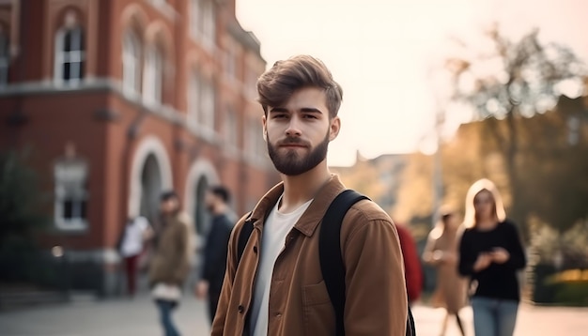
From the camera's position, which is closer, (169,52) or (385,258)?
(385,258)

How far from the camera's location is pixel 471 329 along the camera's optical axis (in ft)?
41.1

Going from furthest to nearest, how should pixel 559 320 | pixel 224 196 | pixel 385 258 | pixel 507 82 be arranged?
pixel 507 82 → pixel 559 320 → pixel 224 196 → pixel 385 258

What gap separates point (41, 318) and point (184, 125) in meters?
13.1

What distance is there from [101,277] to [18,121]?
529 centimetres

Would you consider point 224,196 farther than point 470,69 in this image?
No

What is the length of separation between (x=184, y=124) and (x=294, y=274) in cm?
2432

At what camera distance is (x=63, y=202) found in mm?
21828

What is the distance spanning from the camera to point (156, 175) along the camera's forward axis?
2544 cm

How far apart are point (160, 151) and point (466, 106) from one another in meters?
13.8

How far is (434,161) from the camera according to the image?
34188mm

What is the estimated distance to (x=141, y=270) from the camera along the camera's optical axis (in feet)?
76.8

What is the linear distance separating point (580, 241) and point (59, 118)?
25506mm

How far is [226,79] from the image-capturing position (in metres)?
34.0

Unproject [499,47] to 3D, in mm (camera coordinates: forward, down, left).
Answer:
(30922, -4882, -8300)

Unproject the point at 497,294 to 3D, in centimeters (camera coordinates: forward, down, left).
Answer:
(634, 105, -169)

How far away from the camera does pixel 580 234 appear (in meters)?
36.5

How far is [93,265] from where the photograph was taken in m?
20.6

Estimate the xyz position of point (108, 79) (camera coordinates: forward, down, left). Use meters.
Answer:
(21.11, -2.45, 5.12)

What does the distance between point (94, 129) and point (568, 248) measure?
19.5m

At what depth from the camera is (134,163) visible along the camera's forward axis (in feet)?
74.1

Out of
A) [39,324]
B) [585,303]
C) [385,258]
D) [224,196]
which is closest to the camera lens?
[385,258]

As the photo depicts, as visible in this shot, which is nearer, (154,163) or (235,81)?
(154,163)
